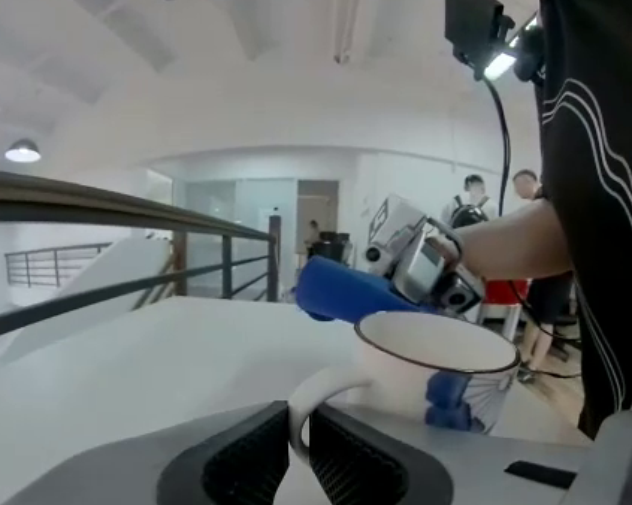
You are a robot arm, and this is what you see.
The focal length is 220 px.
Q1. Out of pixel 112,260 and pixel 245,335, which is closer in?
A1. Pixel 245,335

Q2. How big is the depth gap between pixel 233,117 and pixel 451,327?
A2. Approximately 8.9ft

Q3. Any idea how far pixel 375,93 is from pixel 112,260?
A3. Approximately 12.4ft

